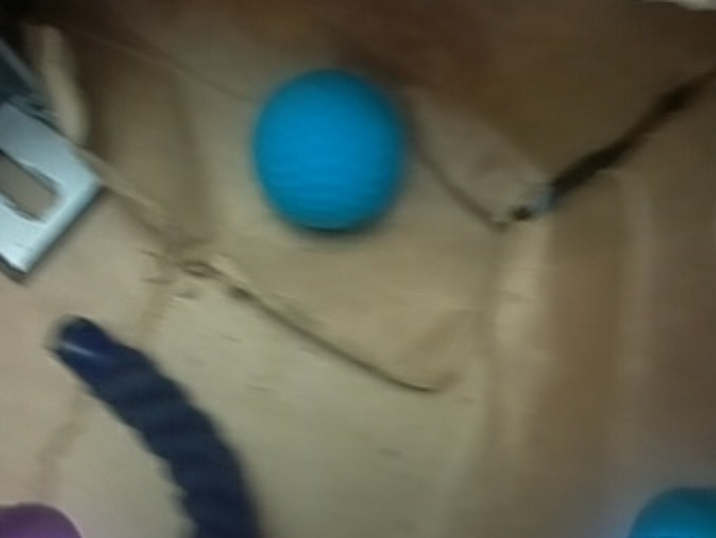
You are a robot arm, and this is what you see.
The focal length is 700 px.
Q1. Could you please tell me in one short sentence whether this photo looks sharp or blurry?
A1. The photo looks blurry.

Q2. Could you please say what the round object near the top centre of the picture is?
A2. A blue ball

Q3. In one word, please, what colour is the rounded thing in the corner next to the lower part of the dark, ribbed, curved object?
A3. Purple

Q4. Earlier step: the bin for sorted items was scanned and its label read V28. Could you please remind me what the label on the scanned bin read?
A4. V28

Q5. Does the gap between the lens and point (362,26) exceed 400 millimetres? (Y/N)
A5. N

